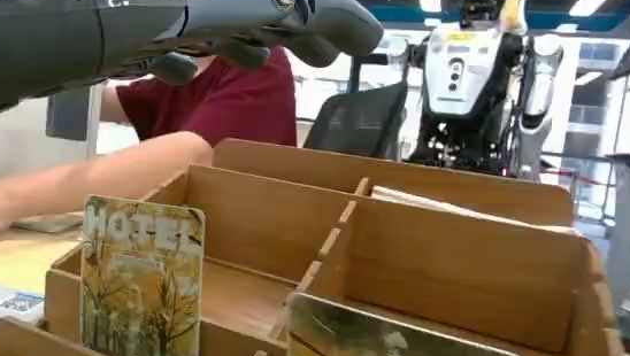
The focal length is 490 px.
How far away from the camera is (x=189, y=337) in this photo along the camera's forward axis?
162mm

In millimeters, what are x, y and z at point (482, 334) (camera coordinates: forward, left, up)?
(221, -71, -67)

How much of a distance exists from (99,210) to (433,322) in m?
0.15

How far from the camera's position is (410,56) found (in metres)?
1.77

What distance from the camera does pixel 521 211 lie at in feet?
0.77

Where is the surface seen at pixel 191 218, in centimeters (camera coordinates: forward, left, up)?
(15.7, 4.0, -1.3)

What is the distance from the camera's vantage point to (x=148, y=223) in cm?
16.1

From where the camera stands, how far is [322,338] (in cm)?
12.3

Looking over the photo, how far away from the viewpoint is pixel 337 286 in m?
0.22

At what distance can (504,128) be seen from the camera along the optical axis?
1677 millimetres

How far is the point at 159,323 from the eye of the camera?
0.538 feet

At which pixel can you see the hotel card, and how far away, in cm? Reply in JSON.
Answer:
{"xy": [141, 285], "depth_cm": 16.5}
